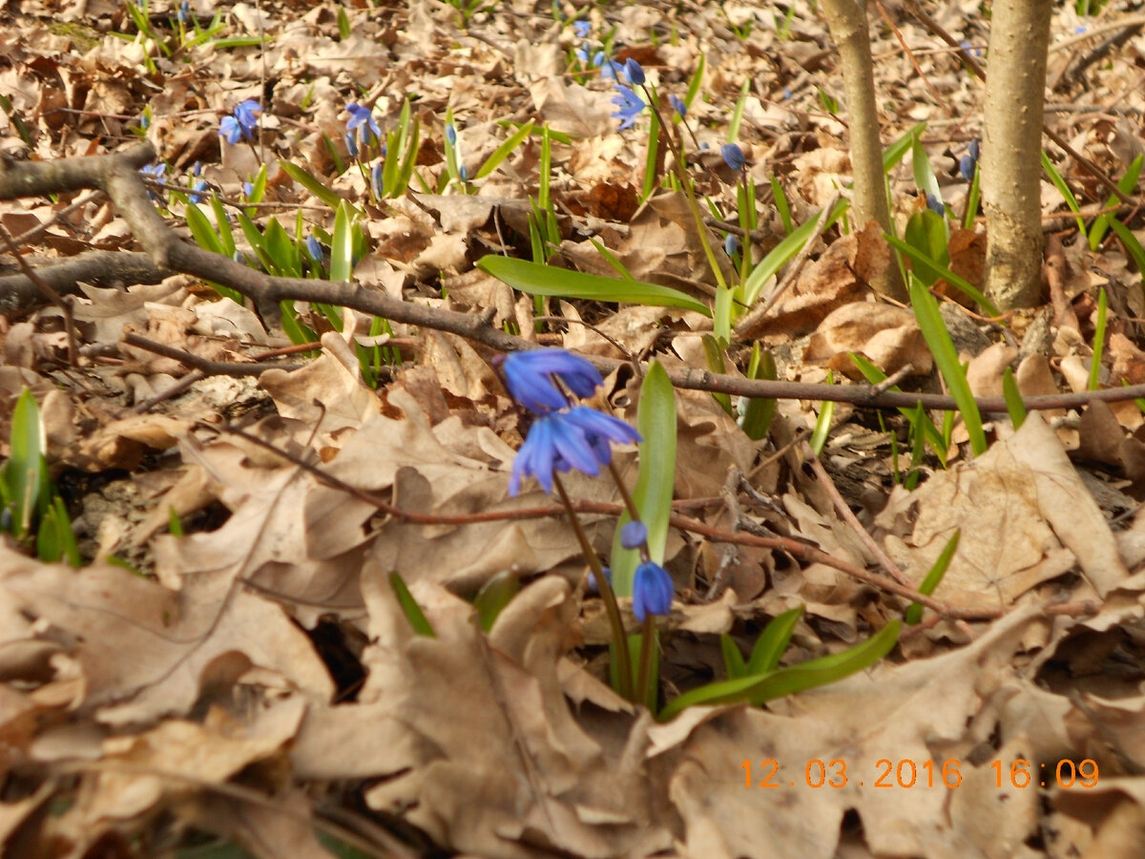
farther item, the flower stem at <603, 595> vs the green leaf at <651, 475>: The green leaf
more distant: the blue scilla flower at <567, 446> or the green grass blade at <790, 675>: The green grass blade
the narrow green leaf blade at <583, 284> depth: 45 cm
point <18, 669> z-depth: 26 cm
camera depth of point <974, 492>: 37 cm
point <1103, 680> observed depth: 32 cm
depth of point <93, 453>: 34 cm
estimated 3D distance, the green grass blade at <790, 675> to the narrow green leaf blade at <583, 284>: 21 cm
